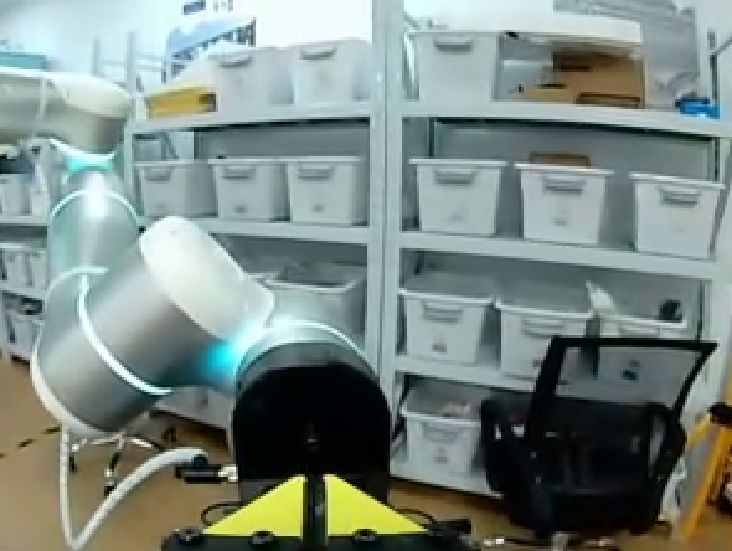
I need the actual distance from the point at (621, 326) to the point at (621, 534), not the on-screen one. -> around 0.78 m
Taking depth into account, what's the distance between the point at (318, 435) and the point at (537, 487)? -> around 1.08 m
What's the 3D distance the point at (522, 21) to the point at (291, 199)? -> around 0.99 m
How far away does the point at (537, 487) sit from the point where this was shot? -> around 1.10 m
